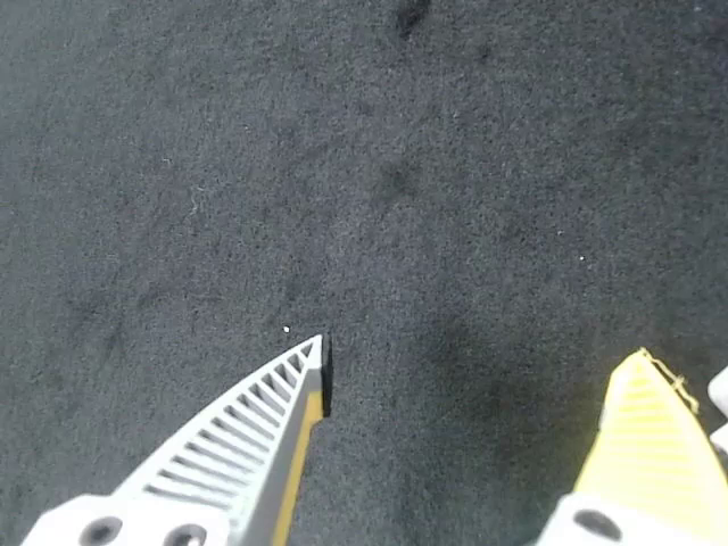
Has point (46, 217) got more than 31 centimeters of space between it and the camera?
No
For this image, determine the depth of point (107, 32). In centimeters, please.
24.0
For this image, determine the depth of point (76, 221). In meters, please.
0.217
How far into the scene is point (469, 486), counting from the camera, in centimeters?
14.2
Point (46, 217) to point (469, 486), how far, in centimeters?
20.0
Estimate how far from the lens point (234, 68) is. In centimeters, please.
20.8
